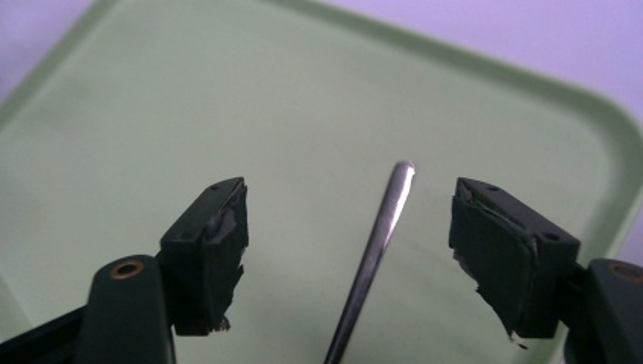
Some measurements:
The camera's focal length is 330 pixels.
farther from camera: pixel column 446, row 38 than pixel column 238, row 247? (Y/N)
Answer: Y.
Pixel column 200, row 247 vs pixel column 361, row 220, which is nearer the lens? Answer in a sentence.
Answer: Pixel column 200, row 247 is closest.
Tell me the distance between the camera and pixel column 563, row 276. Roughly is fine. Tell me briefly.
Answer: 7cm.
